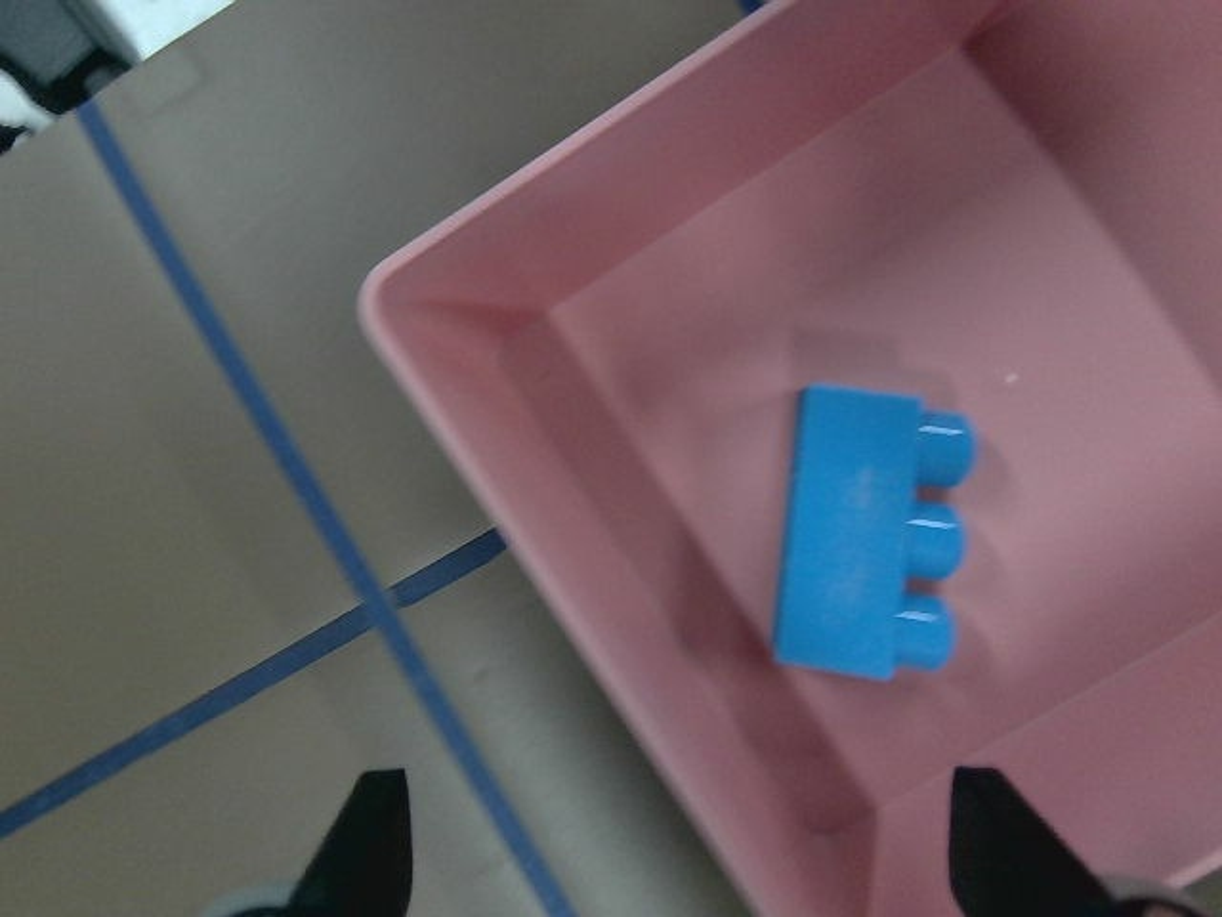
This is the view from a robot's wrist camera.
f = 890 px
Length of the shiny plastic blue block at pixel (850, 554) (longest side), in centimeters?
Roughly 9.4 centimeters.
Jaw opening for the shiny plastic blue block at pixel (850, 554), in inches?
Roughly 2.4 inches.
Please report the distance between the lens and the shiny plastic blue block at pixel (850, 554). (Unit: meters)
Roughly 0.294 meters.
